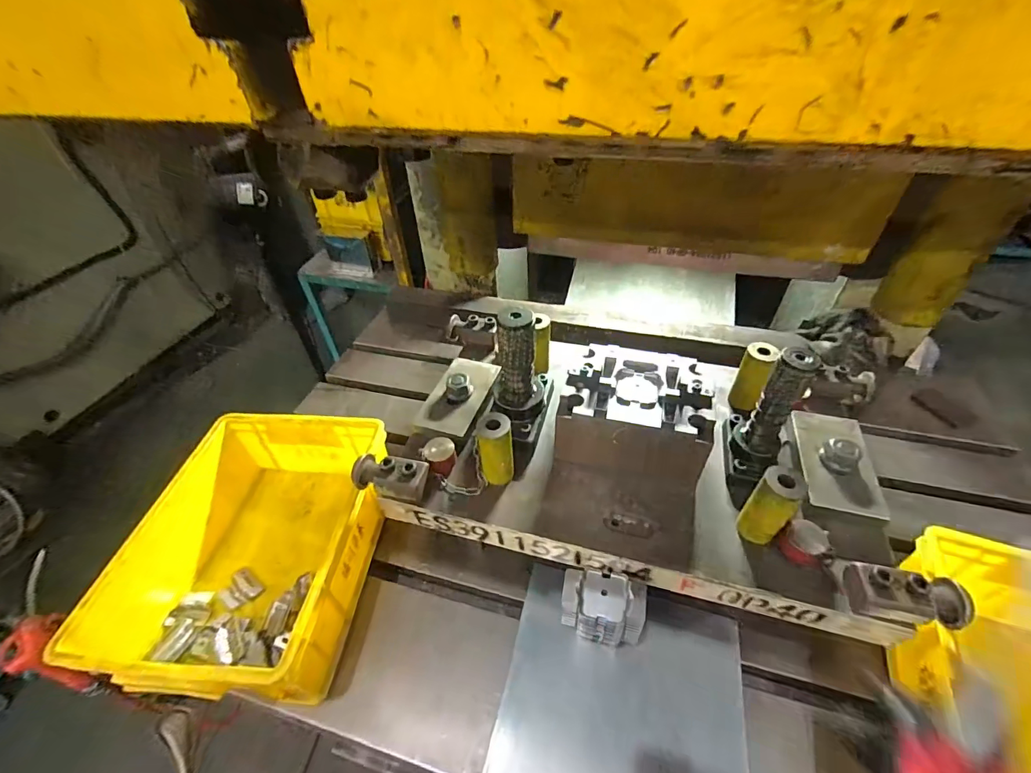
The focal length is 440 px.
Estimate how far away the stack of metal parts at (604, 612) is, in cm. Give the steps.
Edges: (561, 607), (647, 607)
Physical span ≈ 10.1 cm
Span in pixels = 647 - 561 = 86 px
Distance from the camera = focal length × physical span / span in pixels = 440 × 10.1 / 86 = 51.7 cm
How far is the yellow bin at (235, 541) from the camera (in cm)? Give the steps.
Edges: (54, 633), (349, 633)
Physical span ≈ 39.3 cm
Span in pixels = 349 - 54 = 295 px
Distance from the camera = focal length × physical span / span in pixels = 440 × 39.3 / 295 = 58.6 cm
